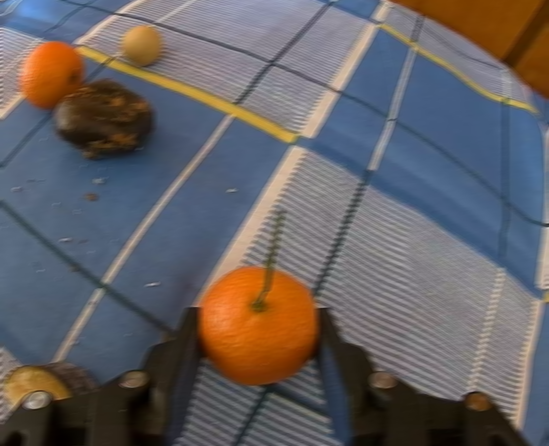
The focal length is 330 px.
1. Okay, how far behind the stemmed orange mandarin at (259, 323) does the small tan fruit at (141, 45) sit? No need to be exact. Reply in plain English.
The small tan fruit at (141, 45) sits 7 centimetres further back.
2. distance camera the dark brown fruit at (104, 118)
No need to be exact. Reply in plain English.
The depth is 12 centimetres.
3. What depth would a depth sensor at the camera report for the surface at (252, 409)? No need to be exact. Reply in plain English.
I'd say 11 centimetres.
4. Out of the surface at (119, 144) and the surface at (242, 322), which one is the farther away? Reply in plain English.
The surface at (119, 144) is further away.
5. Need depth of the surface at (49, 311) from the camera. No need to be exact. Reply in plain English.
Somewhere near 11 centimetres.
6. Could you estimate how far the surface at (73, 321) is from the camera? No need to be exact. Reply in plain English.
Its depth is about 11 centimetres.
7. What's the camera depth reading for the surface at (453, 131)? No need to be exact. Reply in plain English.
19 centimetres from the camera.
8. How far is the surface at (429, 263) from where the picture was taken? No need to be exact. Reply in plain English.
15 centimetres, roughly.
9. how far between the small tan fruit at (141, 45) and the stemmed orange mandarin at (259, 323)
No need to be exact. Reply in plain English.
Straight line: 17 centimetres.
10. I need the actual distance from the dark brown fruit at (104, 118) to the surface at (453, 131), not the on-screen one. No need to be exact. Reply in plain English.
That's roughly 20 centimetres.
